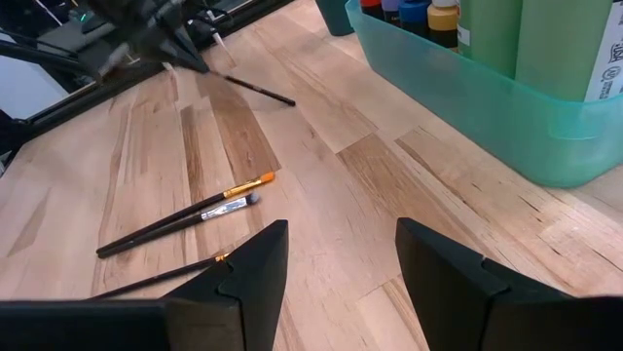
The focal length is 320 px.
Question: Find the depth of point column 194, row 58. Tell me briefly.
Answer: Relative to the camera, point column 194, row 58 sits at a depth of 385 millimetres.

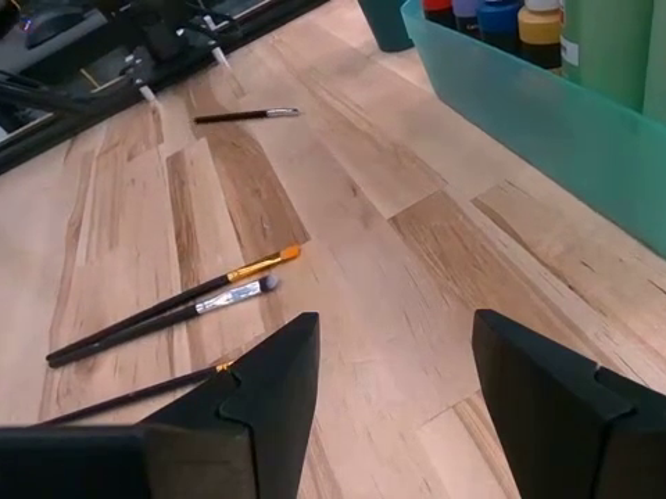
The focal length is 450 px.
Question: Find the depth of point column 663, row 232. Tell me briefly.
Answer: Relative to the camera, point column 663, row 232 sits at a depth of 169 millimetres.

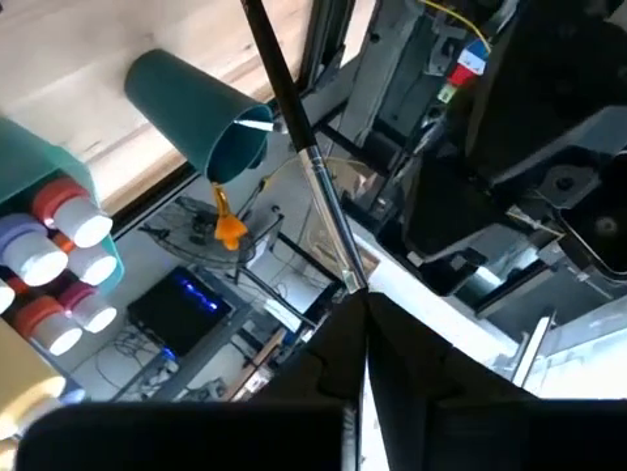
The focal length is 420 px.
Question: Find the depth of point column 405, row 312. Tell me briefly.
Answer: Relative to the camera, point column 405, row 312 sits at a depth of 91 millimetres.

